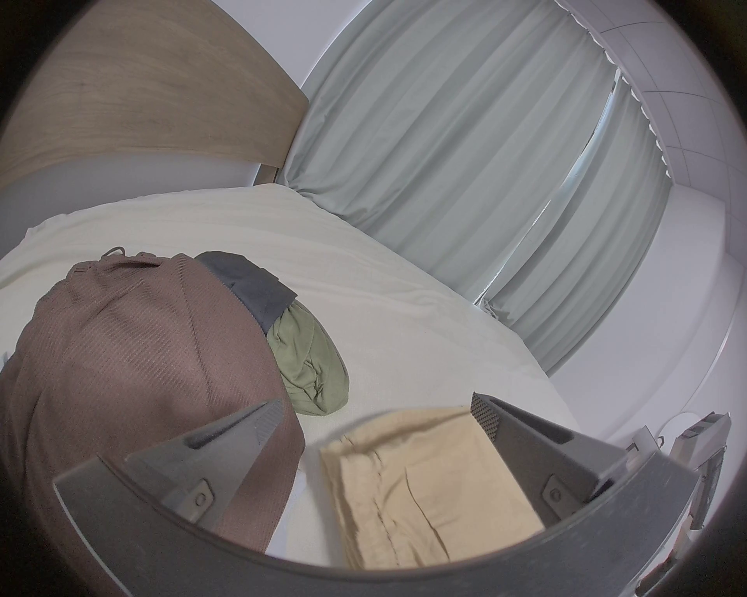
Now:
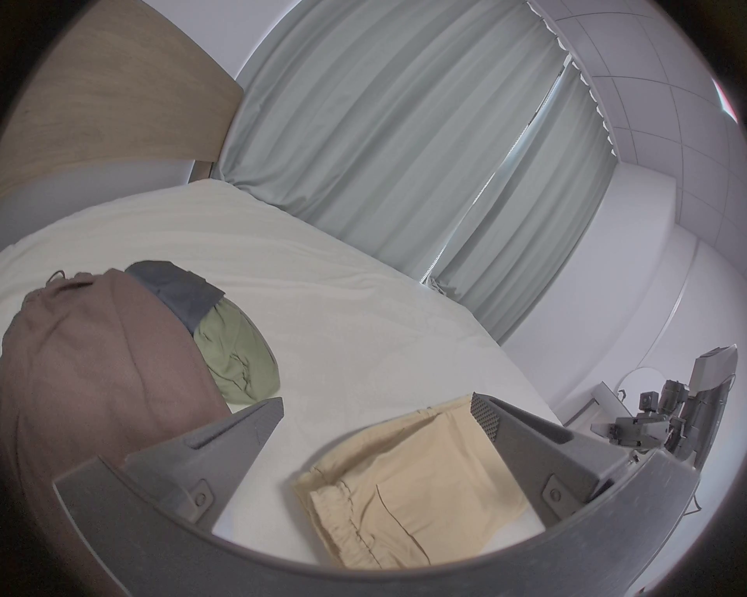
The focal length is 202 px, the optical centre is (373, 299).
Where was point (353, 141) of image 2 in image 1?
[416, 156]
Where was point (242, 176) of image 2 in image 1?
[306, 184]
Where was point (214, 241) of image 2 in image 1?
[282, 243]
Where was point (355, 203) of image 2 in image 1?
[415, 218]
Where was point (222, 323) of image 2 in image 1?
[297, 327]
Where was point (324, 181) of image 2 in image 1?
[385, 194]
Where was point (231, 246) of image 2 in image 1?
[299, 249]
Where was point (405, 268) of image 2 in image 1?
[459, 288]
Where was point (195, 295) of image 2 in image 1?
[269, 293]
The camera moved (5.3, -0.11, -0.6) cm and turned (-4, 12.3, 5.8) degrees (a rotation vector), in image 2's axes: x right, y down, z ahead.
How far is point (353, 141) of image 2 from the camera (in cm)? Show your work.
Match in image 1: (416, 156)
Lens distortion: too large to triangulate
Estimated depth ≈ 86.8 cm
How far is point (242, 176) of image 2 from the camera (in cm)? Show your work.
Match in image 1: (306, 184)
Lens distortion: too large to triangulate
Estimated depth ≈ 80.9 cm
